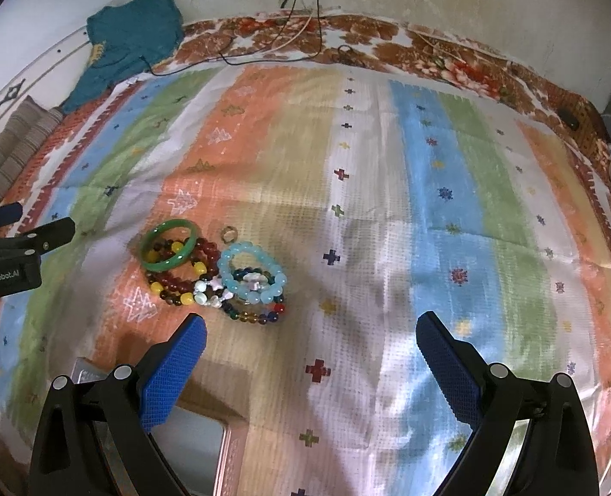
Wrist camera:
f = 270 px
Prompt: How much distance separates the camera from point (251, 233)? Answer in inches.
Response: That's 10.8 in.

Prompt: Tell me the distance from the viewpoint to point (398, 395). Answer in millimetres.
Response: I'd estimate 190 mm.

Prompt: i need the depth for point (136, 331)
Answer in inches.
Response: About 8.6 in.

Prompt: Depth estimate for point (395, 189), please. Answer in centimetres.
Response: Its depth is about 30.4 cm.

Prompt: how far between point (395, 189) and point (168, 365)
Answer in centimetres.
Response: Estimated: 29.8 cm.

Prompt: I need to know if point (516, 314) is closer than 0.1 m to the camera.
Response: No

